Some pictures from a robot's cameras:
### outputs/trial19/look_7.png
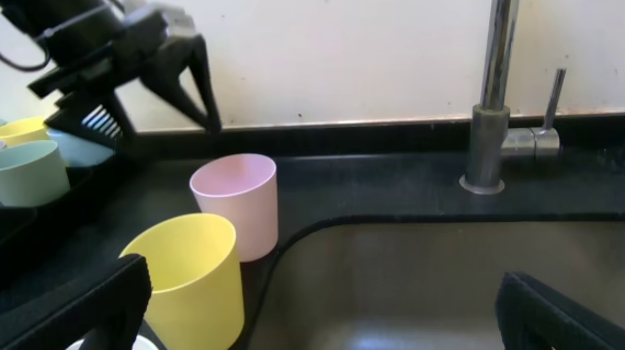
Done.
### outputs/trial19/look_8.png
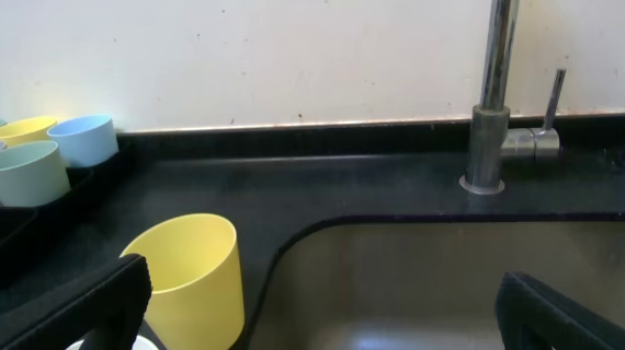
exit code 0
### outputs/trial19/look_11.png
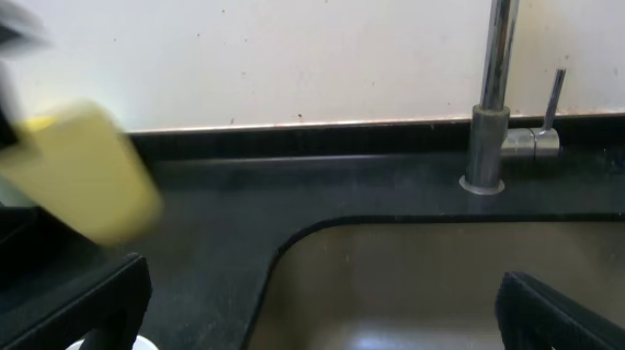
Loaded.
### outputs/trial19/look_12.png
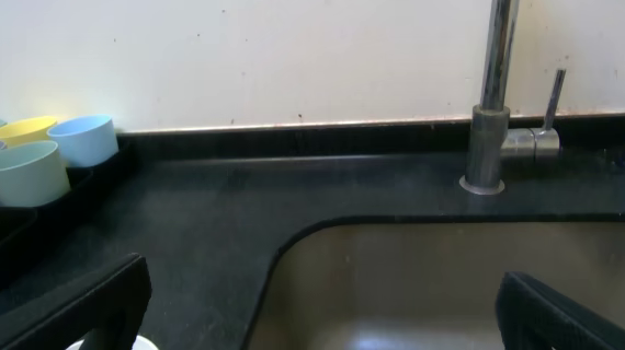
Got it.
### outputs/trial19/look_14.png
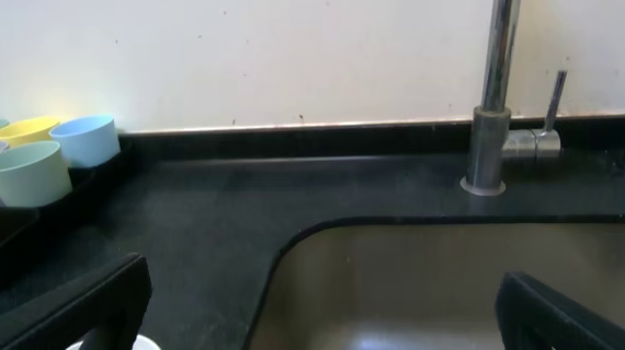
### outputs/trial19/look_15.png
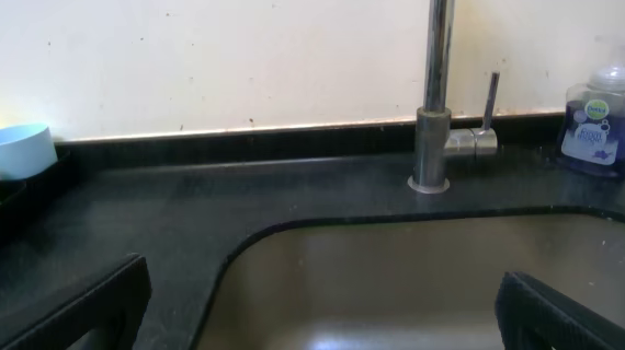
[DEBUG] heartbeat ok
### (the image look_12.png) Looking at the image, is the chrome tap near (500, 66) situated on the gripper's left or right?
right

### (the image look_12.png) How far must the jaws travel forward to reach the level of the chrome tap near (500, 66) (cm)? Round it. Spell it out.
thirty-one centimetres

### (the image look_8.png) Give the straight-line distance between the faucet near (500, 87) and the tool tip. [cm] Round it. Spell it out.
thirty-six centimetres

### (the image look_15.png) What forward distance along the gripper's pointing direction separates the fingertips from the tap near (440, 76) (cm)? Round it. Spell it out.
thirty-two centimetres

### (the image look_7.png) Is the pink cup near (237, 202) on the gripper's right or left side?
left

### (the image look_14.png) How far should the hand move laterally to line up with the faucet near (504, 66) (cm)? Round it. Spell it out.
seventeen centimetres right

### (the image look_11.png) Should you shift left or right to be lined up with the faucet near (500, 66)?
right

